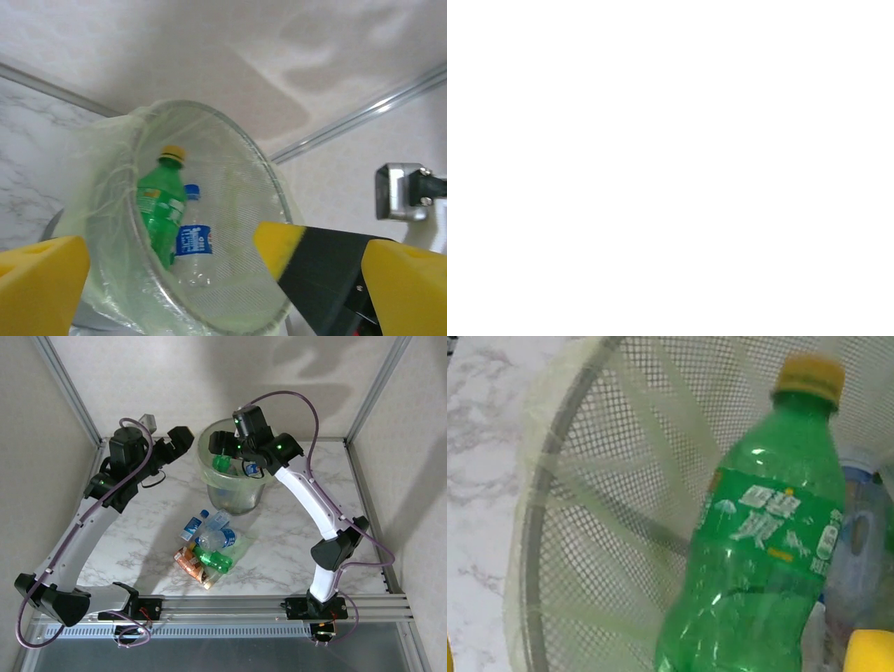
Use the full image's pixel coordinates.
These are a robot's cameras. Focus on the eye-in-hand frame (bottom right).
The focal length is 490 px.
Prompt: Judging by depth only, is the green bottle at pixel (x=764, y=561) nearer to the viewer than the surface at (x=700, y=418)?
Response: yep

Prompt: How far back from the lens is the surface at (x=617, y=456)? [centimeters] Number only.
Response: 22.0

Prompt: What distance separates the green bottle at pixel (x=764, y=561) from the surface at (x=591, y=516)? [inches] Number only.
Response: 3.2

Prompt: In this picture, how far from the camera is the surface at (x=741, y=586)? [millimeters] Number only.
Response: 167

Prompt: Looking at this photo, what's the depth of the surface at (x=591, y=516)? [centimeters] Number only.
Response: 21.1

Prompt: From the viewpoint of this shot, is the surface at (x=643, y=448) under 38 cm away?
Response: yep

